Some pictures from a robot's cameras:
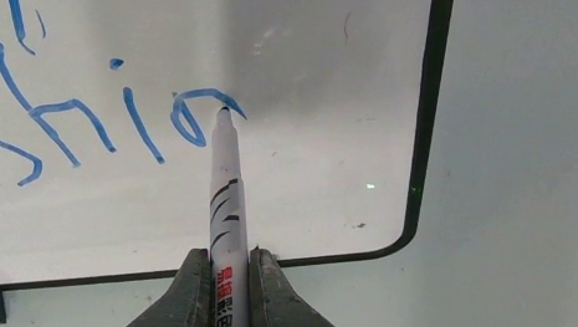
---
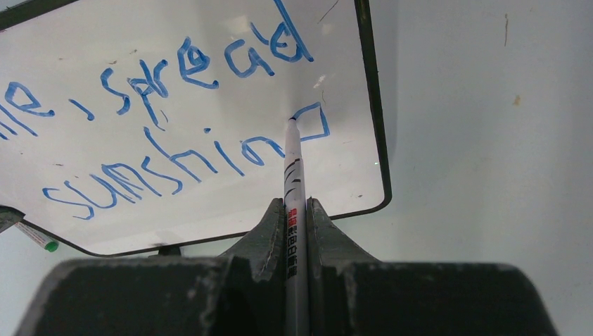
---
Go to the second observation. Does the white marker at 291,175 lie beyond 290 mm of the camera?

No.

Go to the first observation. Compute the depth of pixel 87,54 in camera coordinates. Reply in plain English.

In camera coordinates, pixel 87,54 has a depth of 160 mm.

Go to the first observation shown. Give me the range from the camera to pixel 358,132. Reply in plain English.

The camera is separated from pixel 358,132 by 191 mm.

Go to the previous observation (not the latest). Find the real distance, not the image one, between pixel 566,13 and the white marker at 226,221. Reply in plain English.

As the crow flies, pixel 566,13 to the white marker at 226,221 is 225 mm.

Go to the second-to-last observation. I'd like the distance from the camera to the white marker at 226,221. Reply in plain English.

The estimated depth of the white marker at 226,221 from the camera is 132 mm.

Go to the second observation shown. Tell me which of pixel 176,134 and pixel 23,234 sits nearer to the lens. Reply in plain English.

Of pixel 176,134 and pixel 23,234, the camera is closer to pixel 176,134.

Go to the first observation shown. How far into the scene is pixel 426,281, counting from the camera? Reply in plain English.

The distance from the camera to pixel 426,281 is 277 mm.

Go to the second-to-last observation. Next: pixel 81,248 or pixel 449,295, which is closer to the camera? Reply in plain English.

Between pixel 81,248 and pixel 449,295, the one closer to the camera is pixel 81,248.

